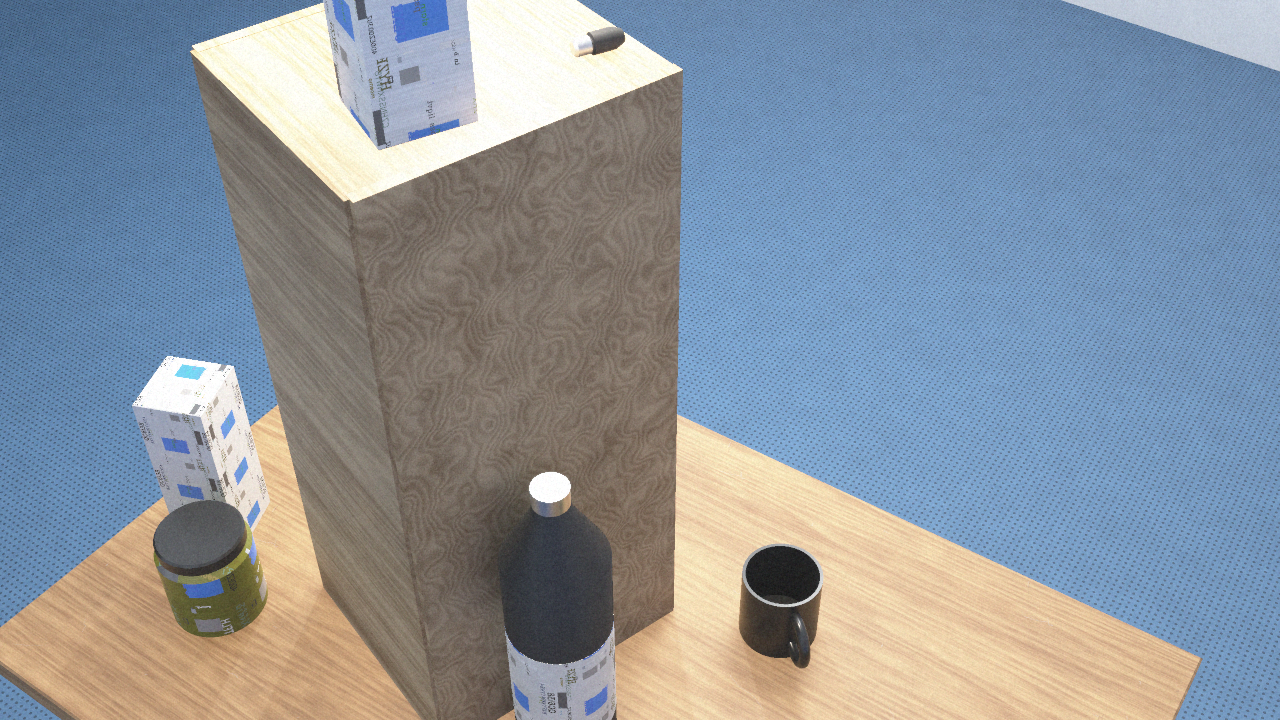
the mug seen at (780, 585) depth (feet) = 4.3
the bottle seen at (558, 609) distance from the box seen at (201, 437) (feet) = 1.4
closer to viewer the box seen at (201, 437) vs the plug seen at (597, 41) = plug
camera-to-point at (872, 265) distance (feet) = 8.9
